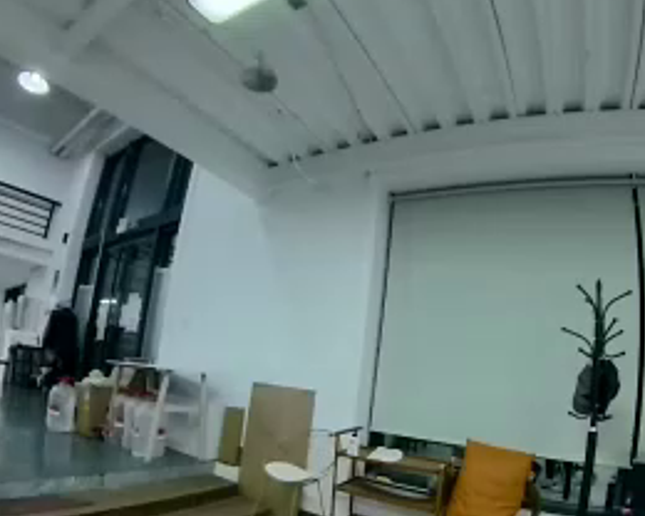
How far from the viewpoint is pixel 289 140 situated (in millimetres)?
3158

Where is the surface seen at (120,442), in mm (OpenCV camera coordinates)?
(-1849, 1556, 2843)

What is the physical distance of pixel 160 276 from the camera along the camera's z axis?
415.3cm

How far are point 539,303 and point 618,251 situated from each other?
0.638 metres

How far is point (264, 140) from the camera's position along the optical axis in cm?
318.8

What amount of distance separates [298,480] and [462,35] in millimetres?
2730

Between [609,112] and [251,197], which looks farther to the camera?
[251,197]

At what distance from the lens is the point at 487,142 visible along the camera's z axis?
2482mm

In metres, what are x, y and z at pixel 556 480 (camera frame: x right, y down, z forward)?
(1.825, 1.620, 2.206)

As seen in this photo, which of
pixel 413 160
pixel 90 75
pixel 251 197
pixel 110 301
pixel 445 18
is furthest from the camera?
pixel 110 301

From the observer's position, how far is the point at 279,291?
10.332 ft

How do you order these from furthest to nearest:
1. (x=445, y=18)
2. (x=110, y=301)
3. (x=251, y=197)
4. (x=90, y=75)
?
1. (x=110, y=301)
2. (x=251, y=197)
3. (x=90, y=75)
4. (x=445, y=18)

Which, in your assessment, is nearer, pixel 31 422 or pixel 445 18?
pixel 445 18

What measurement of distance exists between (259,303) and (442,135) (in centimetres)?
198.9

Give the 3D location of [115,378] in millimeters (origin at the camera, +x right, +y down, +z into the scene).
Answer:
(-2080, 1102, 3332)

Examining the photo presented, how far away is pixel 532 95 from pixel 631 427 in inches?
85.21

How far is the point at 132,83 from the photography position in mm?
2420

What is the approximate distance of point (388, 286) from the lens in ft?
9.366

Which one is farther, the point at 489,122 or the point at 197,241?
the point at 197,241

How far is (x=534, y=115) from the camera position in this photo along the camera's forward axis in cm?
236.0

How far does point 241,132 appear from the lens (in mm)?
3114

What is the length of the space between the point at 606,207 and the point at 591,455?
5.429 feet

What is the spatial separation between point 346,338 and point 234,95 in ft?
6.292
